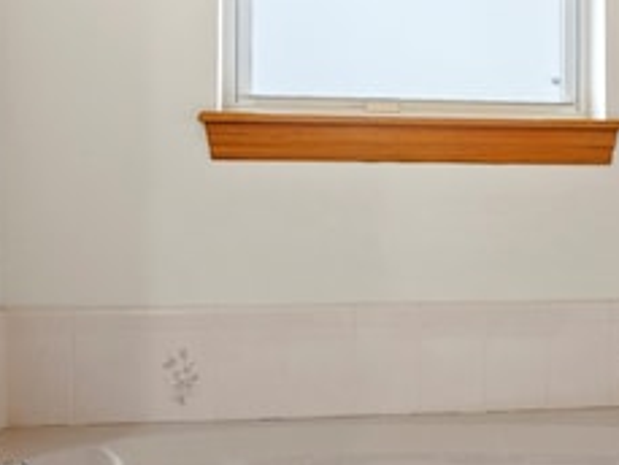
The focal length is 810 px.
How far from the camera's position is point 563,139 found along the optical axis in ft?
5.17

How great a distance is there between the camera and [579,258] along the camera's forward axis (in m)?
1.60

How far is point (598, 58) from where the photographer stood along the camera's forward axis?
5.36 ft

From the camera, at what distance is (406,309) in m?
1.58

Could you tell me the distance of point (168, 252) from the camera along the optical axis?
159 cm

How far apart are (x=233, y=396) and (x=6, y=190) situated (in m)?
0.56

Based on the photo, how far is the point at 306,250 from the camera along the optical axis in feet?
5.21

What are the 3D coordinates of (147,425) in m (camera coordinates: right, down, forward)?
(-0.29, 0.36, 1.57)

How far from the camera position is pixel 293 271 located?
1589 millimetres

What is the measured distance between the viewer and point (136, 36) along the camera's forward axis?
1.59 metres

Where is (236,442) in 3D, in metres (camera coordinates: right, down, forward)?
(-0.12, 0.37, 1.46)

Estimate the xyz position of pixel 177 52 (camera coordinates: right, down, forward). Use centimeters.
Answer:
(-24, -34, 159)

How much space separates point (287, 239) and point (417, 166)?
290mm

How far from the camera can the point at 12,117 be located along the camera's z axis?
1593mm

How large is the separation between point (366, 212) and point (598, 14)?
0.64 meters

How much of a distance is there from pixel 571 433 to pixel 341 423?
429mm

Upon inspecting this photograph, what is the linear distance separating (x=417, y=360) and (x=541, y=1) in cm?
80

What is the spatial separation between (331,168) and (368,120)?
0.12 meters
